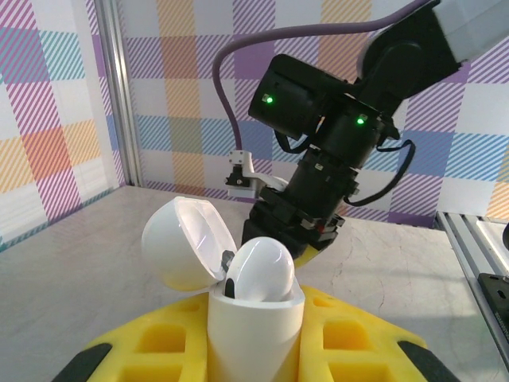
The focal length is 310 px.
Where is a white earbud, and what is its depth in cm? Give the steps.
Location: (260, 274)
Edges: (229, 267), (294, 271)
Apparent size = √((294 - 229)² + (271 - 267)²) = 65 px
Actual size ≈ 1.5 cm
Distance from the camera = focal length · actual size / apparent size = 310 · 1.5 / 65 = 7.2 cm
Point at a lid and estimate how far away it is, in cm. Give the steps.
Location: (186, 238)
Edges: (162, 207), (214, 284)
Apparent size = √((214 - 162)² + (284 - 207)²) = 93 px
Actual size ≈ 2.0 cm
Distance from the camera = focal length · actual size / apparent size = 310 · 2.0 / 93 = 6.7 cm
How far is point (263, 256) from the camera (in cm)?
6.9
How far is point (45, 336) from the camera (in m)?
0.35
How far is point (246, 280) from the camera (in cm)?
6.6
